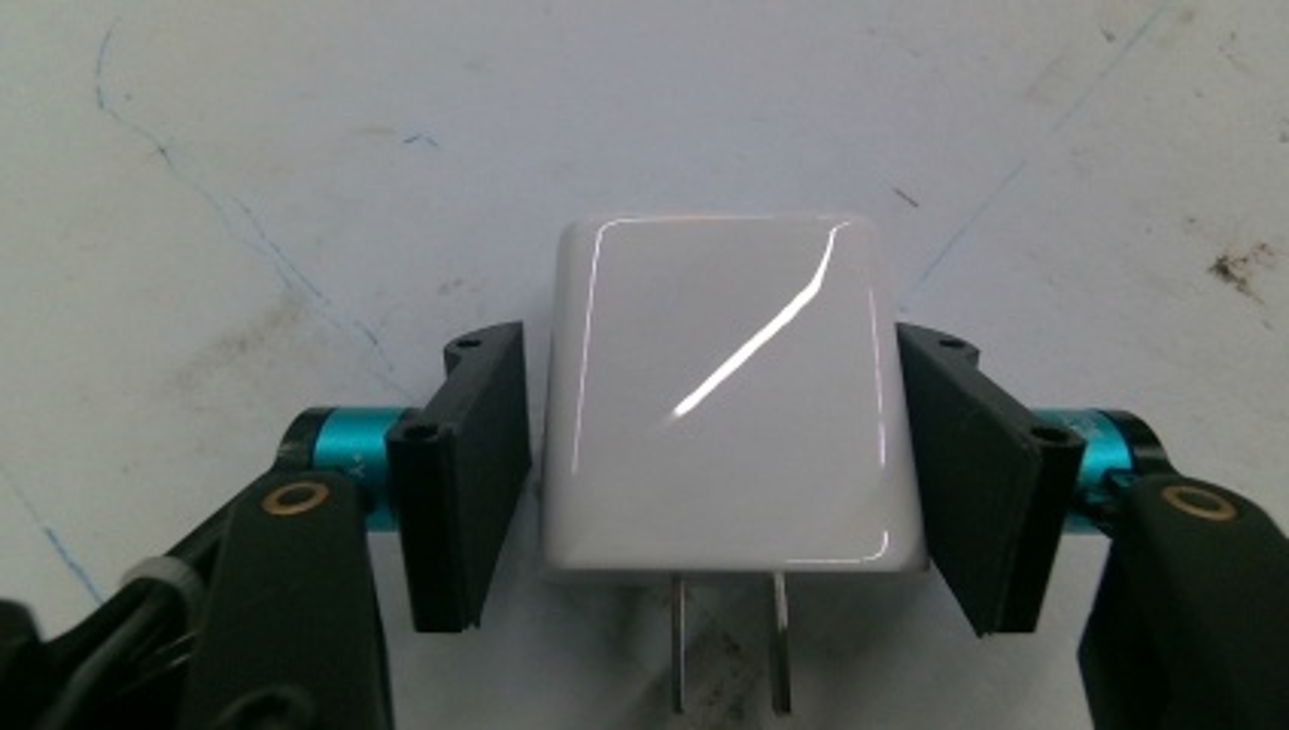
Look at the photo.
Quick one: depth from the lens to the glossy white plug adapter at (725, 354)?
Around 7.9 cm.
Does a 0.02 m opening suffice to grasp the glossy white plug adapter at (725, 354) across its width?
no
